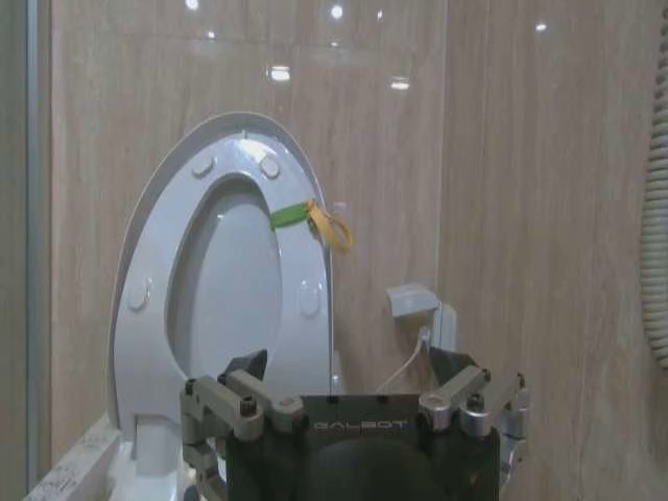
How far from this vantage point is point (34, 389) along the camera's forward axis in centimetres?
93.5

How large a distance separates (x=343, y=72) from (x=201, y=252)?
1.815 ft

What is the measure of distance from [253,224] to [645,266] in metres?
0.586

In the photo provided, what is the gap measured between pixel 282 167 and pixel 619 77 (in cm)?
50.3

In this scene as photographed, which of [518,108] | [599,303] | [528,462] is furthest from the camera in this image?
[518,108]

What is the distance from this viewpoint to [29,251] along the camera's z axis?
917 millimetres

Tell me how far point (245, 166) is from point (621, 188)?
573mm

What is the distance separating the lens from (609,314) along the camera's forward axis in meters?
0.376

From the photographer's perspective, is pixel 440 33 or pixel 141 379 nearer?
pixel 141 379

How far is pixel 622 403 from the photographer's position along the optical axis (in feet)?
1.167

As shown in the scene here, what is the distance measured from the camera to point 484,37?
708 millimetres

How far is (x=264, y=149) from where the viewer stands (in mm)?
662

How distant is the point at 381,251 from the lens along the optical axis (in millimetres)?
974

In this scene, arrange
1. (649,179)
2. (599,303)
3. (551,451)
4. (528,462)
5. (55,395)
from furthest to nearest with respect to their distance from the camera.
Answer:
(55,395), (528,462), (551,451), (599,303), (649,179)

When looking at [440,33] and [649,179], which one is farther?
[440,33]

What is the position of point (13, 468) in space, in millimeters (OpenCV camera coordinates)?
(-877, 426, 904)

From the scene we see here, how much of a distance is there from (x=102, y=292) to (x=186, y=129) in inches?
16.59

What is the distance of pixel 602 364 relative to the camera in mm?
382

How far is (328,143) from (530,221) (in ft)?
1.891

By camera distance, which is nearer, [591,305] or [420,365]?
[591,305]

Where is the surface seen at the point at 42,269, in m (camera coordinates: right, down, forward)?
(-0.834, 0.026, 0.940)

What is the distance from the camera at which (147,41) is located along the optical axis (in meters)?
0.913

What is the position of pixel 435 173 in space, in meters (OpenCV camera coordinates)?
(0.281, -0.180, 0.964)
